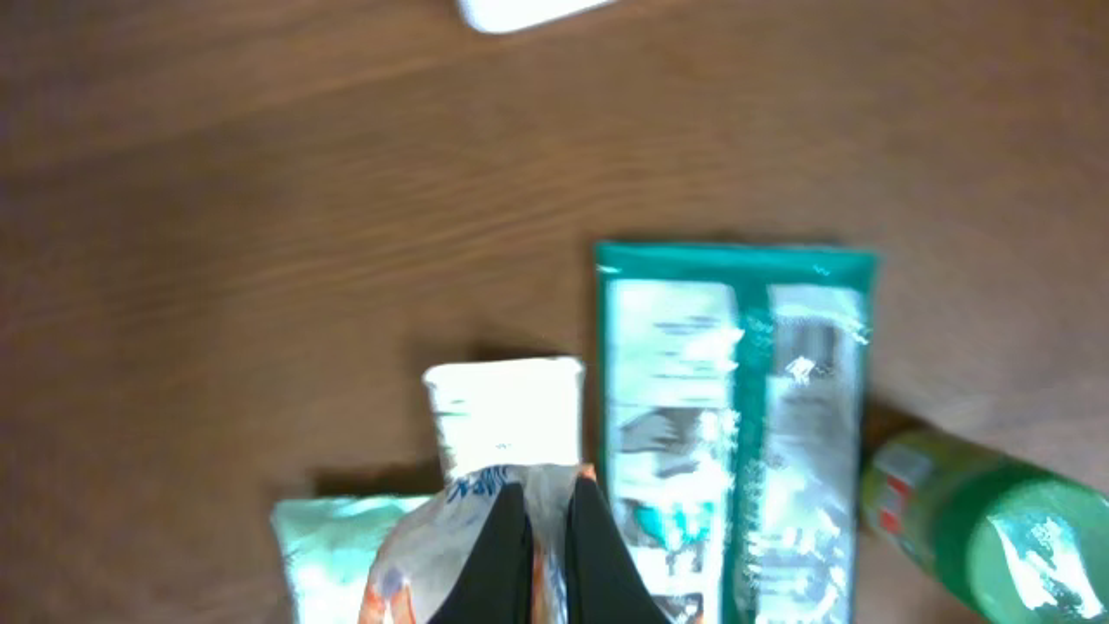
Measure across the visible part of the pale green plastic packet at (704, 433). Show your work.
Physical size ≈ 13.1 cm
Opposite edges: (603, 433), (858, 433)
Apparent size = 858 - 603 = 255 px
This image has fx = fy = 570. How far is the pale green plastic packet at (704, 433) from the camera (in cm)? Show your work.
Depth = focal length · physical size / apparent size = 570 · 13.1 / 255 = 29.3 cm
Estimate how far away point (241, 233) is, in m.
0.298
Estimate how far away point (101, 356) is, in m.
0.300
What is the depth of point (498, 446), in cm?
27.1
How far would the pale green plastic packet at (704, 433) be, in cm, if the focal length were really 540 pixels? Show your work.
Depth = focal length · physical size / apparent size = 540 · 13.1 / 255 = 27.7 cm
